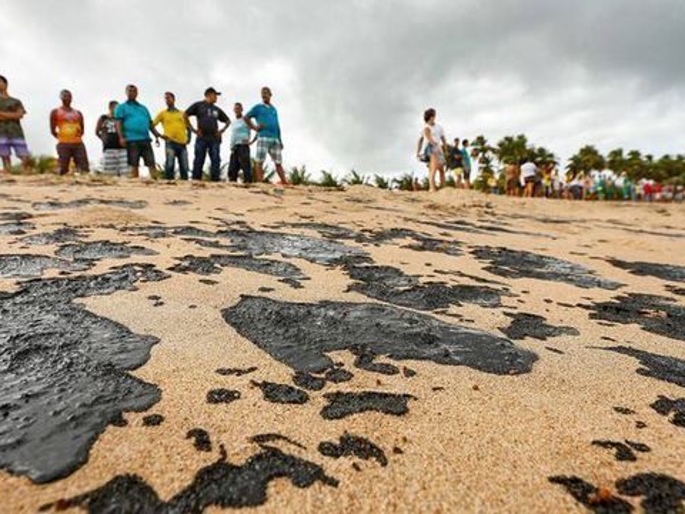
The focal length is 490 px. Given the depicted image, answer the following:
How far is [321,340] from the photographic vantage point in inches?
60.0

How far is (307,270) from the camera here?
7.96 ft

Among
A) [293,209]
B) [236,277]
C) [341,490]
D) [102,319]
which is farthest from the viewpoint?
[293,209]

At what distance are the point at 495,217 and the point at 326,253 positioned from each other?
12.1 feet

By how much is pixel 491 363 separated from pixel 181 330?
0.94 m

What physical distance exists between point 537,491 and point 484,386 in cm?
40

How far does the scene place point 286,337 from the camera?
1.52 meters

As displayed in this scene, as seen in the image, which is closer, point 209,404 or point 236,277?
point 209,404

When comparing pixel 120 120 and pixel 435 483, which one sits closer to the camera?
pixel 435 483

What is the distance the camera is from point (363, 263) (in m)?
2.67

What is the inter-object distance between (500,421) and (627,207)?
871 cm

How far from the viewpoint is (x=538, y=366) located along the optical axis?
4.69ft

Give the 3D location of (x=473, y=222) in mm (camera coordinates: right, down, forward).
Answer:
(1399, -376, 5303)

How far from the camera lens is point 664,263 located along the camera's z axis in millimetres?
3411

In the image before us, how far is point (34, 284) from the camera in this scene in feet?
5.98

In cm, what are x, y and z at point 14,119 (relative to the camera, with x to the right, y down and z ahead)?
(-422, -177, 607)

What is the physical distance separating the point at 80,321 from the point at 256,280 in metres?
0.79

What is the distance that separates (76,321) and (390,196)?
5974mm

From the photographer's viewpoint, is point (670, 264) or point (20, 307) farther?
point (670, 264)

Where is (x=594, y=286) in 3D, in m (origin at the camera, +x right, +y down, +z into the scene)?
(1.29, 0.15, 2.57)

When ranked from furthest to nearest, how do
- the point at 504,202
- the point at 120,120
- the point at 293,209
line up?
the point at 504,202, the point at 120,120, the point at 293,209

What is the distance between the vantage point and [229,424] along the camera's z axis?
1.02 meters

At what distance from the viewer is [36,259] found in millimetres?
2171
